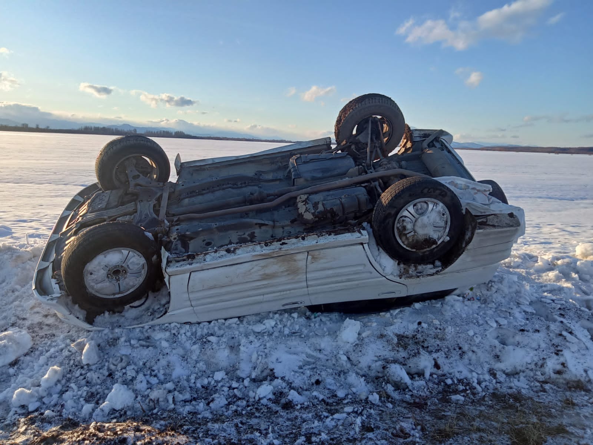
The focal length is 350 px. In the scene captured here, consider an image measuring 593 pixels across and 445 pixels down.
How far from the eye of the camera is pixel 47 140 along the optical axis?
2850 centimetres

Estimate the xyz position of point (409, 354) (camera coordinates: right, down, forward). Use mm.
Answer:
(945, 1106, 2969)

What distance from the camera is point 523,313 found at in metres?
3.53

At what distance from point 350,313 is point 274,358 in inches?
37.5

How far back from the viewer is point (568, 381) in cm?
276

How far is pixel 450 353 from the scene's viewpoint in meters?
3.00

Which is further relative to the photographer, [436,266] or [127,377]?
[436,266]

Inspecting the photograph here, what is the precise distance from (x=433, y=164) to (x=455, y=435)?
9.67 ft

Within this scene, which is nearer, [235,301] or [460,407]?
[460,407]

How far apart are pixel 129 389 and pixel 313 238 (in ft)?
5.96

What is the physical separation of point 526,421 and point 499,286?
1.68 metres

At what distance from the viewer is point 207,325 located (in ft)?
10.5

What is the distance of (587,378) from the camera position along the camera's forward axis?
2770 millimetres

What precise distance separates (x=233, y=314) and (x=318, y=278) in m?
0.85

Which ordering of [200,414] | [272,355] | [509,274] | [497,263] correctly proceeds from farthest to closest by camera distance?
[509,274]
[497,263]
[272,355]
[200,414]

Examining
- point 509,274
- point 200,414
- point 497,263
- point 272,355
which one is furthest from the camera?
point 509,274

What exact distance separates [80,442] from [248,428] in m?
1.01

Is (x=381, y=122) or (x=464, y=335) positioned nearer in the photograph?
(x=464, y=335)

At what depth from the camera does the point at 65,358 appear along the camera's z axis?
285cm

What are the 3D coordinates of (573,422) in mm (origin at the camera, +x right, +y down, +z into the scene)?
(1866, 1346, 2393)

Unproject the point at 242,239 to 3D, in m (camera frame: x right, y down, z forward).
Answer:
(-0.53, 0.17, 3.49)

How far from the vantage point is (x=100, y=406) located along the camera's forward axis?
2445 mm

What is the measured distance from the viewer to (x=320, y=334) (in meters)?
3.20
